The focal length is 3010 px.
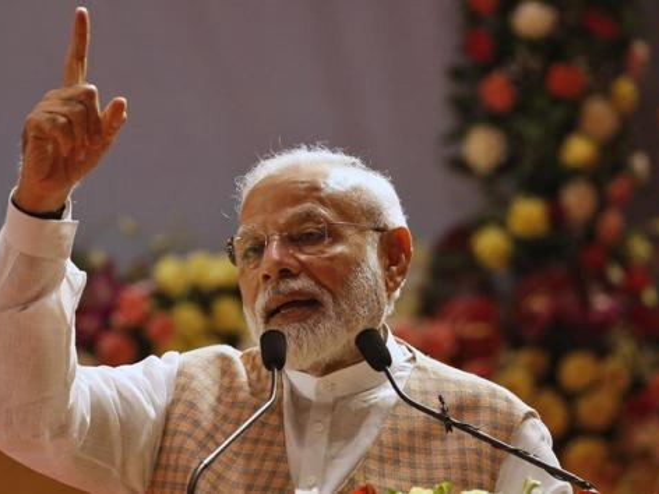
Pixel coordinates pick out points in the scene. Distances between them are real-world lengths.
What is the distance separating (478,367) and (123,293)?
150cm

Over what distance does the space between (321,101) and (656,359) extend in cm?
239

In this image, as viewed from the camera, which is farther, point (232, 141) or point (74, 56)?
point (232, 141)

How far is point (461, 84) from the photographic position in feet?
46.8

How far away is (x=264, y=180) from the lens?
24.7ft

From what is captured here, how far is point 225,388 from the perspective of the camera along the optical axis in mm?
7514

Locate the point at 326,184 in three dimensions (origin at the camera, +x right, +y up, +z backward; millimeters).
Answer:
(-9, 154, -7469)

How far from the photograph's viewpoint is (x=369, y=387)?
7.51m

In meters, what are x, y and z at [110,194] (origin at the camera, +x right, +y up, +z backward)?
(-0.99, 0.24, -13.65)

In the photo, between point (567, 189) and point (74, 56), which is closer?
point (74, 56)

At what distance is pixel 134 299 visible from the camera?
11.7m

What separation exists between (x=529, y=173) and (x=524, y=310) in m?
0.91

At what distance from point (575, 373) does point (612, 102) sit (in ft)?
5.89

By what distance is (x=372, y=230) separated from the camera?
7575 mm

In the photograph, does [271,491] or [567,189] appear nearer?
[271,491]

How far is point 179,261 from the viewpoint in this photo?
42.8ft

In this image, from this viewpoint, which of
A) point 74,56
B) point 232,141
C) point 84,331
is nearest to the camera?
point 74,56

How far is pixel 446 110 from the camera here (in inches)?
562

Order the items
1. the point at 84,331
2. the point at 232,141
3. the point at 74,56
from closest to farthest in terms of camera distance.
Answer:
the point at 74,56 → the point at 84,331 → the point at 232,141

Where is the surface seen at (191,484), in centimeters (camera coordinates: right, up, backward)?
(-25, -43, -539)

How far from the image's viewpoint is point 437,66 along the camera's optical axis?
1436 cm

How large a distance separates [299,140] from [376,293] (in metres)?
6.60

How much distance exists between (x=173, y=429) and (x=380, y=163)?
22.8 feet
